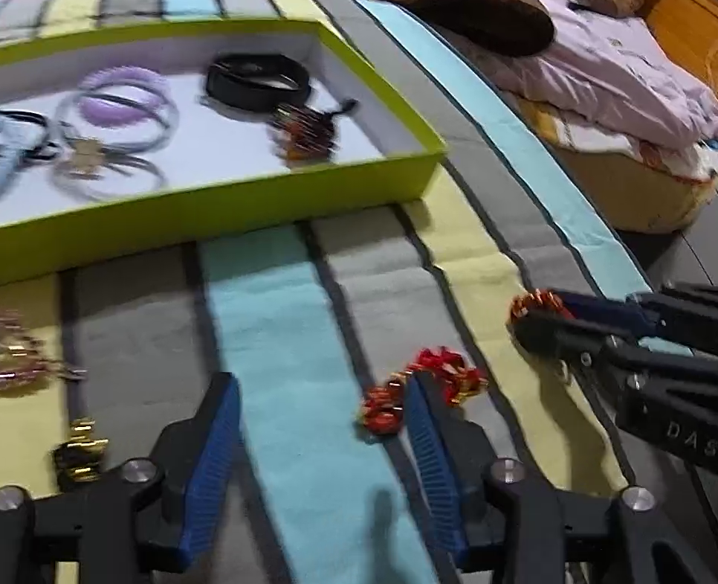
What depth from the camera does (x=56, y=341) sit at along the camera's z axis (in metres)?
0.132

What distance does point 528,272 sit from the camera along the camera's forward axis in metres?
0.226

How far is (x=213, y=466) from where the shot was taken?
0.088 meters

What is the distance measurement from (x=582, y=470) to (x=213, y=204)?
182 millimetres

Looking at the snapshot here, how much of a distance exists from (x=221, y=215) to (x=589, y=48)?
0.778m

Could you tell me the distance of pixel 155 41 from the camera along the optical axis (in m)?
0.224

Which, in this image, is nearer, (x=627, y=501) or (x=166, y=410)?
(x=627, y=501)

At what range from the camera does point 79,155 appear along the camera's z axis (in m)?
0.168

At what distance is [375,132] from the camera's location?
0.254 metres

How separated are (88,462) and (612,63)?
0.887 metres

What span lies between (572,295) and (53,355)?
21.5cm

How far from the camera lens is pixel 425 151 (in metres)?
0.203

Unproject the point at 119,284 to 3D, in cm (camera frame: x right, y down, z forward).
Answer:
(-8.8, -0.2, 15.3)

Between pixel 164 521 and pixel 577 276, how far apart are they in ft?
0.768

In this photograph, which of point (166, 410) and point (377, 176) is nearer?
point (166, 410)

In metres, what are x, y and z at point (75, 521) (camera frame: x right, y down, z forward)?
(-0.050, 0.043, 0.064)

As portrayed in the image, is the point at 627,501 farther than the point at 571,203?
No

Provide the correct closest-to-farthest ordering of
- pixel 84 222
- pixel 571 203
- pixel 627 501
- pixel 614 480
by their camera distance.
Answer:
pixel 627 501
pixel 84 222
pixel 614 480
pixel 571 203

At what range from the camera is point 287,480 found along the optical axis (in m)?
0.132

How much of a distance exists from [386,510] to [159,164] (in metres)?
0.173

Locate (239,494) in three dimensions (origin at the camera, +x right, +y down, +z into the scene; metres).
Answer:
(-0.035, 0.061, 0.125)

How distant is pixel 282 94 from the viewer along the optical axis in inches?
9.08

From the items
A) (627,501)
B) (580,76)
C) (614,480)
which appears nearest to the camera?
(627,501)
